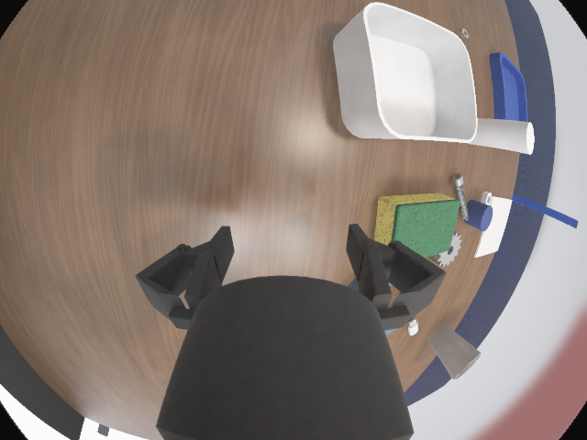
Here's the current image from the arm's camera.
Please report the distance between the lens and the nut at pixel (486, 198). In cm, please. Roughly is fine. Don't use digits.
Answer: Twenty-two centimetres.
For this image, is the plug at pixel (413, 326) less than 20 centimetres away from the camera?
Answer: No.
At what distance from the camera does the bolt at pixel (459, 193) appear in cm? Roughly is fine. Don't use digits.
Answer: Twenty centimetres.
